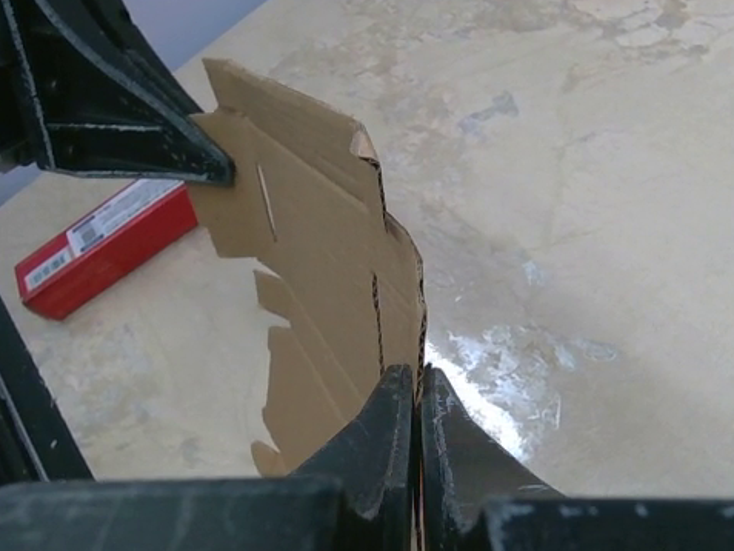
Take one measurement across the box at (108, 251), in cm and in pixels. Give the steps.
True size ≈ 5.9 cm
Edge pixels: (85, 217), (124, 274)
Size in the image = √((124 - 85)² + (274 - 217)²) = 69 px
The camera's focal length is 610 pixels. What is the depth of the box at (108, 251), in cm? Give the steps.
Depth = focal length · true size / size in the image = 610 · 5.9 / 69 = 52.2 cm
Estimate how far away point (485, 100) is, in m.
0.540
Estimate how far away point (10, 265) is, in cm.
59.4
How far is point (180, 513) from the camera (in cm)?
3.3
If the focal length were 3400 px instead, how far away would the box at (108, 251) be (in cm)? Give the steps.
Depth = focal length · true size / size in the image = 3400 · 5.9 / 69 = 290.7 cm
